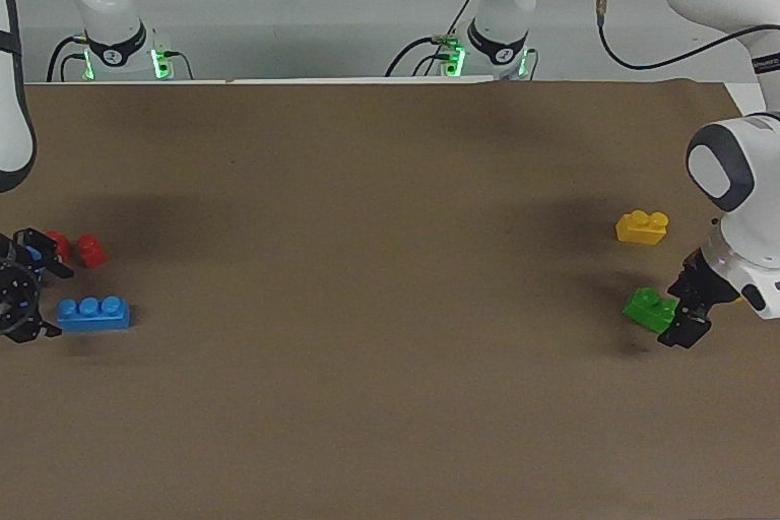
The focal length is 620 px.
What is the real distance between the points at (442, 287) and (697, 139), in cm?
40.8
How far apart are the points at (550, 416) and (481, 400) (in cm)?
9.6
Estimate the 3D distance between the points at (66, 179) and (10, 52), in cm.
42.7
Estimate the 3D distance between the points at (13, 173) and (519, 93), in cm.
93.3
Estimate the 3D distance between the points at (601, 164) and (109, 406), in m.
0.923
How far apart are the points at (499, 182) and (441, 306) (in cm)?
27.7
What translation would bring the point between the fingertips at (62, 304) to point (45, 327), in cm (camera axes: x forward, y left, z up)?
-5.4, 0.2, -2.3
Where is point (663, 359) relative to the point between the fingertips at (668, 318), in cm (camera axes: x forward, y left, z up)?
-1.3, 1.5, -5.7
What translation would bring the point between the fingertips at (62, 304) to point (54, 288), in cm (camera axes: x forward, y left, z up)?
6.8, 4.0, 1.3
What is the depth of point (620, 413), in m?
0.874
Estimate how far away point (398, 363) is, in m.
0.916
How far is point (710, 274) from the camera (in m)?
0.796
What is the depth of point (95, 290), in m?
0.971
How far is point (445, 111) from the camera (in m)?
1.211
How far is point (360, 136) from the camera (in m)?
1.169
